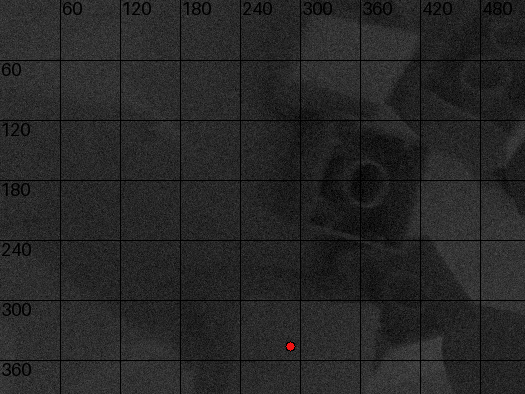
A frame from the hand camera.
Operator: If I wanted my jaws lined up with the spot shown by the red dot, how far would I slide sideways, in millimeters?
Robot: right by 15 mm
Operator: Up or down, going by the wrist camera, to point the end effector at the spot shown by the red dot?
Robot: down
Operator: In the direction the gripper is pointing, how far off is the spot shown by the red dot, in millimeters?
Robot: ~18 mm
